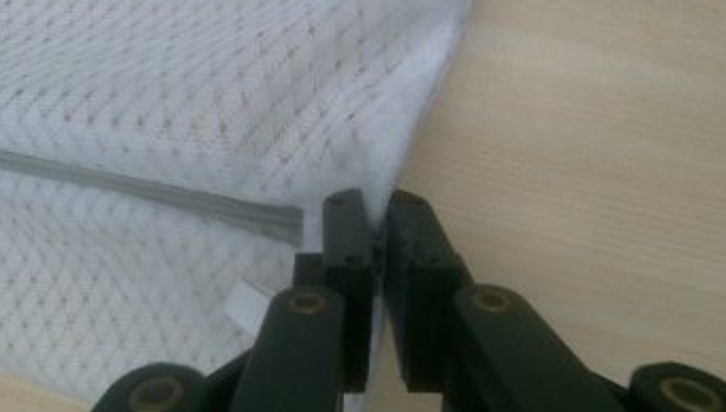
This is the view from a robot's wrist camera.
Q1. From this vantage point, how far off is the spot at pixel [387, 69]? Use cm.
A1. about 12.2 centimetres

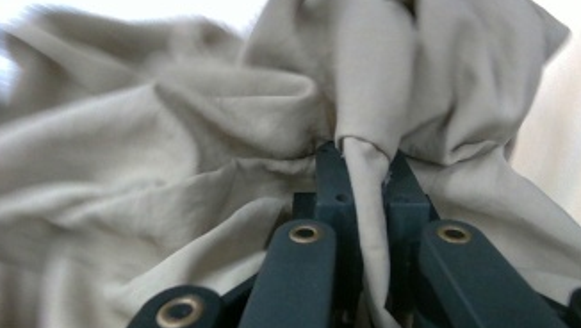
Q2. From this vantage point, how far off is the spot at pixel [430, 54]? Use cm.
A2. about 9.2 centimetres

